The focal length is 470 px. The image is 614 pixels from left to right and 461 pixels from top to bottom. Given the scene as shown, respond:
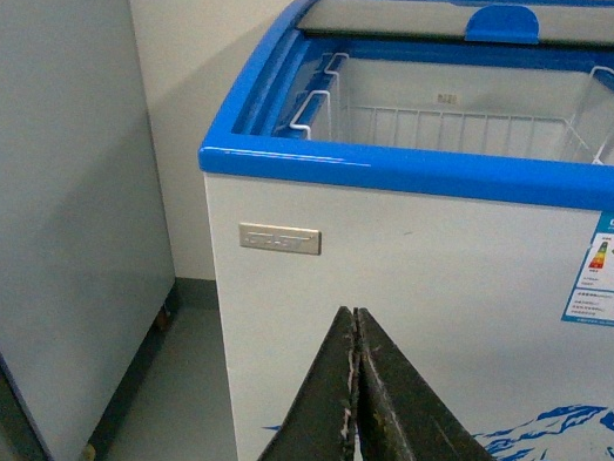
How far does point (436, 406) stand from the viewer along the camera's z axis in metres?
0.071

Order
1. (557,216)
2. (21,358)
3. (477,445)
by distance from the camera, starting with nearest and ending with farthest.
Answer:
(477,445) → (557,216) → (21,358)

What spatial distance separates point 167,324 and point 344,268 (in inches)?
35.43

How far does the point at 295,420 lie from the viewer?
67 millimetres

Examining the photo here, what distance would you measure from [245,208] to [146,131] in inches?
27.02

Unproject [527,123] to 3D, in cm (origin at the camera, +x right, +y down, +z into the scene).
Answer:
(38.6, -18.7, 81.2)

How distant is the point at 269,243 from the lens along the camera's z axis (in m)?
0.403

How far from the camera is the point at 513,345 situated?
40.8 cm

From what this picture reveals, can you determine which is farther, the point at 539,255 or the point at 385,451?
the point at 539,255

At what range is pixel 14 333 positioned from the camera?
646 mm

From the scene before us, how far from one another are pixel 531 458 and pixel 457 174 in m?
0.337

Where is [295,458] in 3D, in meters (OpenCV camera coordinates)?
(-0.002, 0.030, 0.061)

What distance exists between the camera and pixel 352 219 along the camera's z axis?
0.375m

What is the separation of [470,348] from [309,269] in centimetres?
16.2

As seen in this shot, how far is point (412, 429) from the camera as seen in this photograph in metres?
0.066

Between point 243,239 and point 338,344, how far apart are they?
1.079ft

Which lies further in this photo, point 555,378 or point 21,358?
point 21,358

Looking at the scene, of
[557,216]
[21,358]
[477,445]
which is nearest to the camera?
[477,445]

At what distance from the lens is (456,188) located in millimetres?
340

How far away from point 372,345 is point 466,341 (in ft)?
1.197

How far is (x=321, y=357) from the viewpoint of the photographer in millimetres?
81

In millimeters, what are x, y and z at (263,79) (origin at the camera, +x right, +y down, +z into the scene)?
(-43, -151, 465)

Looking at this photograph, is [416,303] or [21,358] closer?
[416,303]
